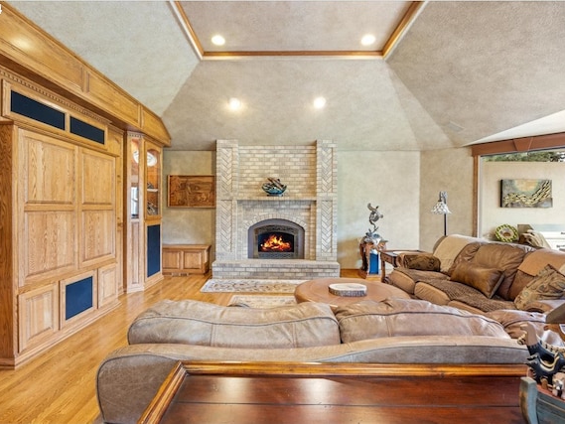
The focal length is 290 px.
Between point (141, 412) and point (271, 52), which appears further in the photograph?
point (271, 52)

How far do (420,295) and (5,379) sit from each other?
3.68m

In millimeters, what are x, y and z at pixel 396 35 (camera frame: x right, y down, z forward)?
(1345, -2088, 3442)

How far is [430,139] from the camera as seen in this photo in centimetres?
547

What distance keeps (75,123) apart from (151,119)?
1.71 meters

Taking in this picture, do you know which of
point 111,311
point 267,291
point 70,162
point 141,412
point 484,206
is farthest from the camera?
point 484,206

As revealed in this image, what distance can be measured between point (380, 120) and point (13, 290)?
209 inches

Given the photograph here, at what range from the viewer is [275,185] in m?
5.55

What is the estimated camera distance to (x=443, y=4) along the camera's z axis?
280 centimetres

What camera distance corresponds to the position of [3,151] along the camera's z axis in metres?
2.24

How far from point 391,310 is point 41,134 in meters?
3.15

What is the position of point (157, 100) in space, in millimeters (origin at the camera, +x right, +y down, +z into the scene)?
(-1927, -1710, 4369)

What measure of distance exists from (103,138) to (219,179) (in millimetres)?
2300

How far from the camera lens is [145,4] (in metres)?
2.71

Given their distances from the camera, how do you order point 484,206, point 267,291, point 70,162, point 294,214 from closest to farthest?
point 70,162 → point 267,291 → point 294,214 → point 484,206

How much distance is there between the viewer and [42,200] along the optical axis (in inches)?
101

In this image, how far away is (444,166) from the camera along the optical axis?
5.65 metres

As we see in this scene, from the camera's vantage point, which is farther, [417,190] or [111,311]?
[417,190]

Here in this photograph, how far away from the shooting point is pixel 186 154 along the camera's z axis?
5.84 metres

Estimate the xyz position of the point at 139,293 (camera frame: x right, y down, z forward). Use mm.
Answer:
(-2175, 1235, 4307)

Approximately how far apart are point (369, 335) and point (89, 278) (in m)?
3.26

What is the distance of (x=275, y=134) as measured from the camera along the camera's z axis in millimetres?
5436
